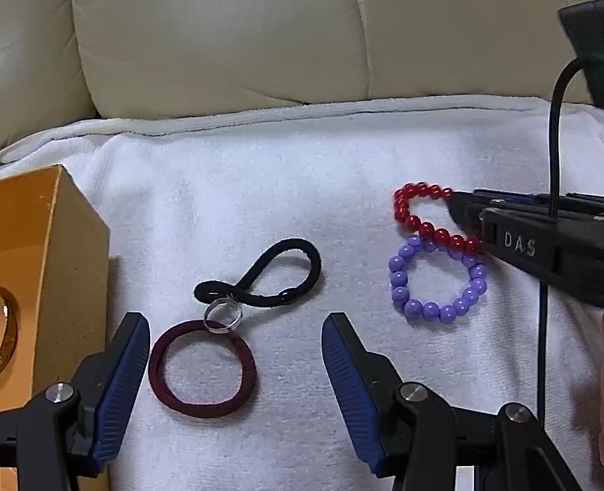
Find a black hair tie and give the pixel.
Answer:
(263, 272)

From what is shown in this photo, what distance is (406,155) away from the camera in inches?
10.01

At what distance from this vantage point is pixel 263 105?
0.914 ft

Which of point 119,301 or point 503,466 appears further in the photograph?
point 119,301

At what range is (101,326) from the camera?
163 millimetres

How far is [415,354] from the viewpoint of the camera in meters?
0.170

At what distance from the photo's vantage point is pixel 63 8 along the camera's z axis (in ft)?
0.796

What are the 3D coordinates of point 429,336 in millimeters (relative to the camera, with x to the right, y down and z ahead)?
(64, 45, 176)

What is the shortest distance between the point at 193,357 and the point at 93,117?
26.8cm

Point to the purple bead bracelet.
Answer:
(435, 282)

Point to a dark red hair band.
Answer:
(202, 370)

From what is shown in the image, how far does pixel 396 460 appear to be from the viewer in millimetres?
69

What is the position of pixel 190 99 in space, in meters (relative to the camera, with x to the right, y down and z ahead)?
(-0.087, -0.117, 0.273)

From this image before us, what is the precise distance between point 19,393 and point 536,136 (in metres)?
0.419

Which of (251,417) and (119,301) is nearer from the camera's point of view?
(251,417)

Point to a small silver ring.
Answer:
[222, 313]

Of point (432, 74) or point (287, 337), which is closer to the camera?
point (287, 337)

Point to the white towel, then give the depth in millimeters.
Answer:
(263, 184), 236 millimeters

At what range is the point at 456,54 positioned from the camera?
0.273 meters

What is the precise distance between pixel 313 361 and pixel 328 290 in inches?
1.52

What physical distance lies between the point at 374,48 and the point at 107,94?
230 millimetres

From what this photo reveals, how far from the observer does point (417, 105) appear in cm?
28.8

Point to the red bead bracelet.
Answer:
[415, 201]
